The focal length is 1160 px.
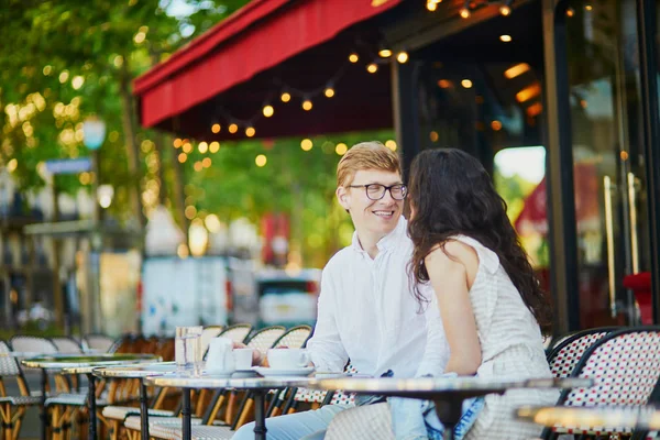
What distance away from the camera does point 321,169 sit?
2891cm

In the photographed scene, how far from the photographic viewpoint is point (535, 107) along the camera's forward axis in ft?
35.1

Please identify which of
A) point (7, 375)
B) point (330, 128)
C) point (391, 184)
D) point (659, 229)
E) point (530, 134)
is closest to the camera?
point (391, 184)

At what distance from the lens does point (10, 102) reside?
18375 mm

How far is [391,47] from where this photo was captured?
9.59m

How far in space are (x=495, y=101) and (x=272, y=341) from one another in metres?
4.38

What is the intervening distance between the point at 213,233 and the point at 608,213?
45.6m

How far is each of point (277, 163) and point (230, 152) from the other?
2.72 metres

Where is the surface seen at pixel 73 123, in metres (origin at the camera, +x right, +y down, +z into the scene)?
(-5.29, -1.98, 23.97)

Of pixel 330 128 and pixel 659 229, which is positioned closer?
pixel 659 229

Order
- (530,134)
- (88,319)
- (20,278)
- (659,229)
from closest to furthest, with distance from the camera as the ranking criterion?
(659,229), (530,134), (88,319), (20,278)

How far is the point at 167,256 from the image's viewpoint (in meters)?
17.8

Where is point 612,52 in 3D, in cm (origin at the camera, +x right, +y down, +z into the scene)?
(243, -144, 1001)

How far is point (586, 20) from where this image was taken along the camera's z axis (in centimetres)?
905

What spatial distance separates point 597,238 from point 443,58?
227 centimetres

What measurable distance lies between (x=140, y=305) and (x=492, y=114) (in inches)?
329

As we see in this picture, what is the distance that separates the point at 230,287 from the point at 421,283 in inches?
568

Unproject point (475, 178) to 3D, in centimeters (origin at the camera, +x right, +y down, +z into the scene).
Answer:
(51, -15, 411)

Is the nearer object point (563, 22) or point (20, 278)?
point (563, 22)

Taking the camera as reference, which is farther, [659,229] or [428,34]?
[428,34]

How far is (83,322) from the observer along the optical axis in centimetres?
2170

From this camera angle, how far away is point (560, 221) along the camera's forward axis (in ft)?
23.6

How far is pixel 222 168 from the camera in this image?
1114 inches
